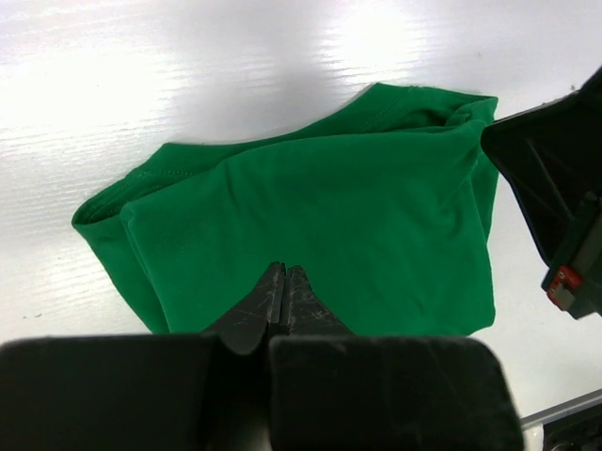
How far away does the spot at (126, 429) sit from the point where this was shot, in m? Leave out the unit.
0.029
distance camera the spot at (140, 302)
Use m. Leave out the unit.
0.223
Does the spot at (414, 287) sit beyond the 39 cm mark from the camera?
No
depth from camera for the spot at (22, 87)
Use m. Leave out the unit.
0.184
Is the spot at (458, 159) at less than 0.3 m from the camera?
Yes
